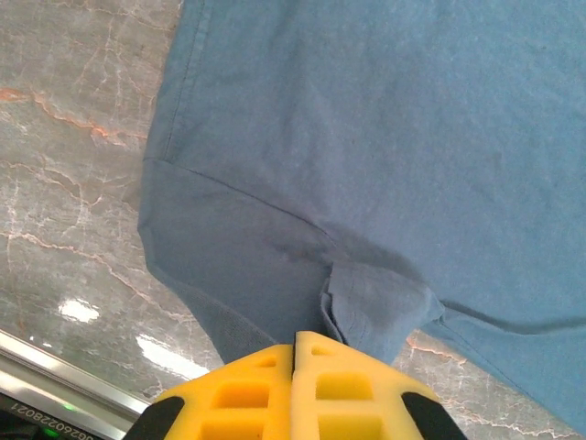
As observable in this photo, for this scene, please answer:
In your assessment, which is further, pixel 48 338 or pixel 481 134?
pixel 481 134

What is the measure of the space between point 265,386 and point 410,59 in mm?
253

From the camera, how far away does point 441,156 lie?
10.21 inches

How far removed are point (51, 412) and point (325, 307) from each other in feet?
0.556

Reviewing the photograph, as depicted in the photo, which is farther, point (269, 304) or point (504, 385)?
point (504, 385)

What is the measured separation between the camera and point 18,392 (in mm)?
202

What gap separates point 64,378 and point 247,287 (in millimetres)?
117

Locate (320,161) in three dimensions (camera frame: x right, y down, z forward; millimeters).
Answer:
(21, -39, 240)

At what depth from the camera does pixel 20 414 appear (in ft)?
0.650

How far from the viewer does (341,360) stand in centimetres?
7.7

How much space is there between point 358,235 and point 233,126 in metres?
0.109

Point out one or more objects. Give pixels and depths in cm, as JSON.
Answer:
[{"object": "label", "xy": [37, 417], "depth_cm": 20.2}]

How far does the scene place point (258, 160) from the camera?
23.1 centimetres

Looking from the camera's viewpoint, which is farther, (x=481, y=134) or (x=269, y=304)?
(x=481, y=134)

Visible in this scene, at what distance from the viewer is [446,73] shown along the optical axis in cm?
26.1

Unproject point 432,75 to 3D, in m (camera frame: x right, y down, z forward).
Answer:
(0.104, -0.105, 0.259)

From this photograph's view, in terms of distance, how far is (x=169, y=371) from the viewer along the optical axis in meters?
0.218

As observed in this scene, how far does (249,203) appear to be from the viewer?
0.229 meters
